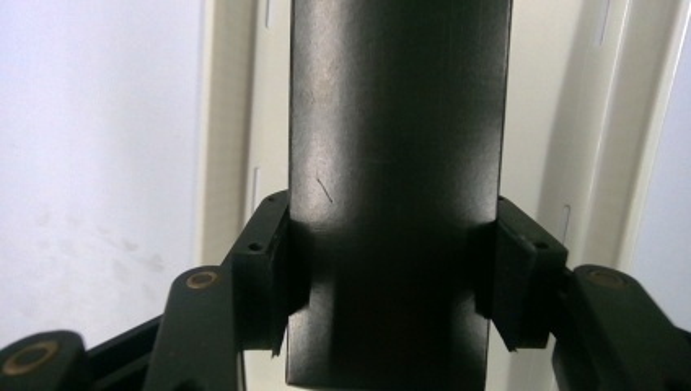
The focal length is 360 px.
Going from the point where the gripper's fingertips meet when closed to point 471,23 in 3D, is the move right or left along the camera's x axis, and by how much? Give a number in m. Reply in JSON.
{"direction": "right", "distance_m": 0.018}

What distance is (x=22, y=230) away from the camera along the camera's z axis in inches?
10.06

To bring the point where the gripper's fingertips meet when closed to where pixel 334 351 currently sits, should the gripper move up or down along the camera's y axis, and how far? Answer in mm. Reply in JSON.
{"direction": "down", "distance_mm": 31}

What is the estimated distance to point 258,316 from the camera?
75 millimetres

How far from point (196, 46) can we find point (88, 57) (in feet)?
0.25

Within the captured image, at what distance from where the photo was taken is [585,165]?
18.3cm

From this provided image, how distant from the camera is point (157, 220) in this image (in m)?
0.23

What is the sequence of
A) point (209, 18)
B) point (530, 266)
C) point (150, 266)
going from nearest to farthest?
point (530, 266), point (209, 18), point (150, 266)

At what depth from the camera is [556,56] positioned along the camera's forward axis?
0.585ft

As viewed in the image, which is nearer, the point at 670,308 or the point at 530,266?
the point at 530,266

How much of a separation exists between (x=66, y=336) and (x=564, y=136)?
0.690 feet

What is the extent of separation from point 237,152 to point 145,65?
3.33 inches

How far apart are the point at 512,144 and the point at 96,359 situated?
0.629 feet

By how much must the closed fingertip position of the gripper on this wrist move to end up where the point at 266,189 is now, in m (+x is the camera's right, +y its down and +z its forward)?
(-0.058, -0.011, 0.102)

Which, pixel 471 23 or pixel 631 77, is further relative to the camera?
pixel 631 77

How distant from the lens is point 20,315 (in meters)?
0.27

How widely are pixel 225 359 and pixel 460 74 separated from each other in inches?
2.87

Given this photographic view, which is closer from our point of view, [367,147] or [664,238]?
[367,147]

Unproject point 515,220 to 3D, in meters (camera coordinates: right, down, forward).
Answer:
(0.040, 0.006, 0.082)

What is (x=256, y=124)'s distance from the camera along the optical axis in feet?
0.69

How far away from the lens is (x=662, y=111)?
0.581 ft

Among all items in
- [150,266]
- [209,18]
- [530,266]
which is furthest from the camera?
[150,266]

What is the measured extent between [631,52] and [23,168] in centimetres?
37.9

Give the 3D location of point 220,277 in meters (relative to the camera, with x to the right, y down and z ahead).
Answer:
(-0.025, 0.016, 0.069)

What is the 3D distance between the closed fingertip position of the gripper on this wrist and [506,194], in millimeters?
111

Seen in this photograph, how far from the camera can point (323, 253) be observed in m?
0.09

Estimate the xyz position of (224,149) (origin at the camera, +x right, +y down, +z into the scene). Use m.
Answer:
(-0.067, -0.026, 0.194)
